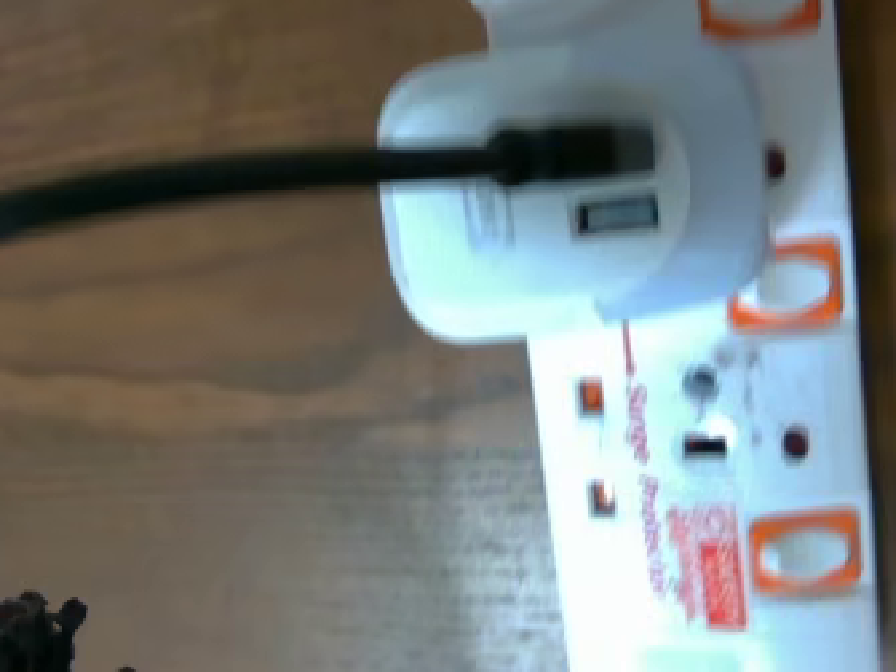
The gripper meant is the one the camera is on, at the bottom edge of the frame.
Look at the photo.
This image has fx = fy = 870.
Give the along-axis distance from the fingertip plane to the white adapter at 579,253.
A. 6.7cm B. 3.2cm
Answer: A
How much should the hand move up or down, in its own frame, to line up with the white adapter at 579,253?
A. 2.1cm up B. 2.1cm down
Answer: A
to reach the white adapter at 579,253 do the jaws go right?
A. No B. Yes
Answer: B
